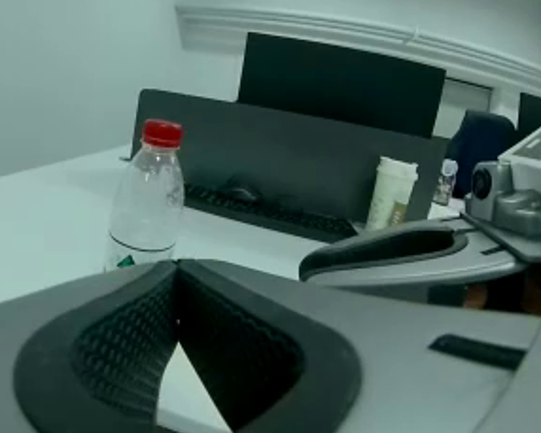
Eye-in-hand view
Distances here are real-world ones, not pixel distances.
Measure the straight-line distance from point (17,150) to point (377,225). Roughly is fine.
1577 millimeters
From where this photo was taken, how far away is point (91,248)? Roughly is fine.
393 millimeters
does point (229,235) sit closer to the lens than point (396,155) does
Yes
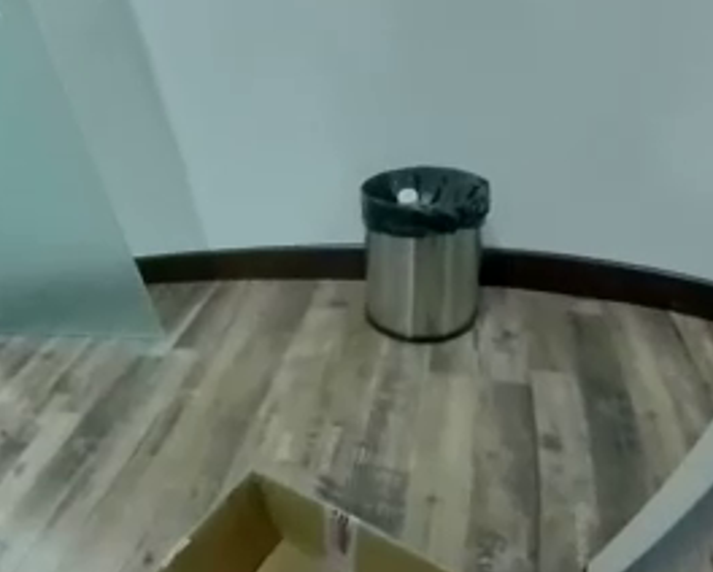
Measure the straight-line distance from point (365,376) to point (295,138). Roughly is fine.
561 millimeters
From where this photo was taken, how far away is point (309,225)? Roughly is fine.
1087 millimeters
